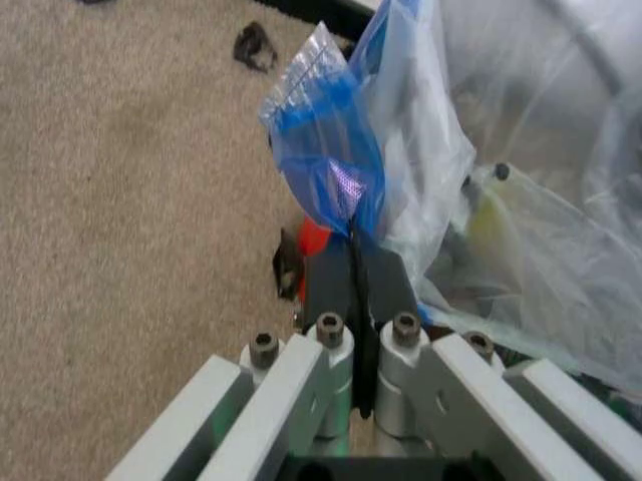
The estimated depth of point column 390, row 378 from the camera is 0.088 m.
As the crow flies, point column 135, row 34 to point column 135, row 127 is 0.099 m.
The image puts point column 135, row 34 at a depth of 0.397 m.
Seen from the camera, point column 135, row 127 lies at a depth of 0.369 m.
